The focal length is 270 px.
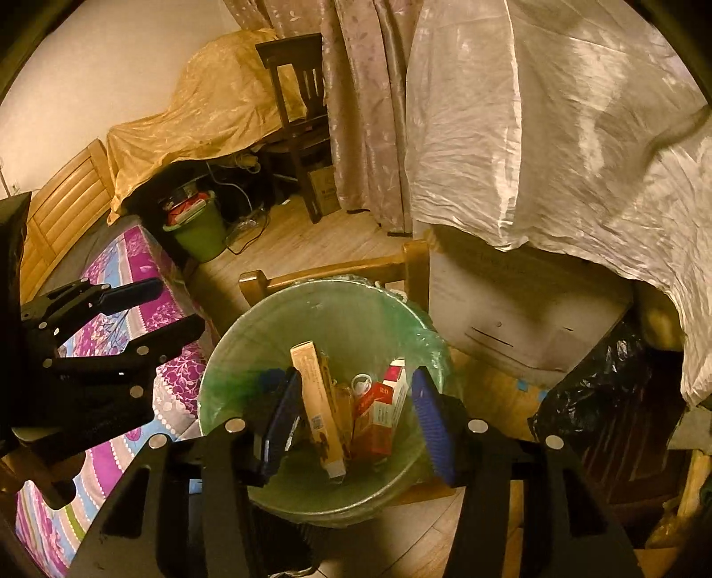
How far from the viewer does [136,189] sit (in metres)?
0.961

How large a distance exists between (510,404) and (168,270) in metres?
1.038

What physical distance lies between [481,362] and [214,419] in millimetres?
714

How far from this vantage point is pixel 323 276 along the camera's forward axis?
0.350 meters

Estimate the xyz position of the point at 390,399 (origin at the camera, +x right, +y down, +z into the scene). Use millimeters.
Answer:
(41, 112, 302)

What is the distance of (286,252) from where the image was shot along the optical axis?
1.288m

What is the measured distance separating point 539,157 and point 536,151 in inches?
0.40

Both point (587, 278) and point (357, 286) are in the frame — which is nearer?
point (357, 286)

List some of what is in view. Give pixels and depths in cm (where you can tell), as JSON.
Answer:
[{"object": "small green bin", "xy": [200, 231], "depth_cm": 122.7}, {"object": "long tan box", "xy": [318, 400], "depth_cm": 27.9}, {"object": "black bag", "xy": [596, 391]}, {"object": "green liner", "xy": [249, 338], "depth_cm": 30.8}]

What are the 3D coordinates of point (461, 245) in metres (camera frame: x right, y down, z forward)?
(0.219, -0.117, 0.526)

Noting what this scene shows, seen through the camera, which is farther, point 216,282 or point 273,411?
point 216,282

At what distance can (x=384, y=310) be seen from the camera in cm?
30.4

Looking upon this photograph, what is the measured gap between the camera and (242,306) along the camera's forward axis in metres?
1.114

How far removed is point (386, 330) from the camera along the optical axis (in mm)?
318

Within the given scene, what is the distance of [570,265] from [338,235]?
1061mm

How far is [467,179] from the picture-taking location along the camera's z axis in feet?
0.911

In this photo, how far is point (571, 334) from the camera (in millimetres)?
461

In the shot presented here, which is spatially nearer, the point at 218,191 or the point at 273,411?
the point at 273,411
